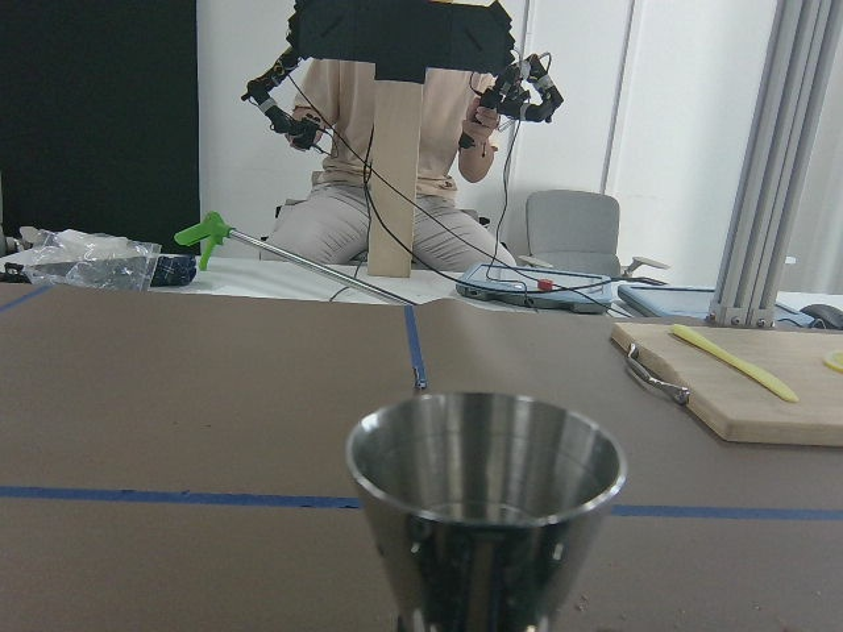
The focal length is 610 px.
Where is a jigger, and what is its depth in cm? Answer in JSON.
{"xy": [498, 529], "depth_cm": 17.0}
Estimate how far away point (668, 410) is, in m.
0.479
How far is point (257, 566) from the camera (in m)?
0.278
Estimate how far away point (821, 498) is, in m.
0.368
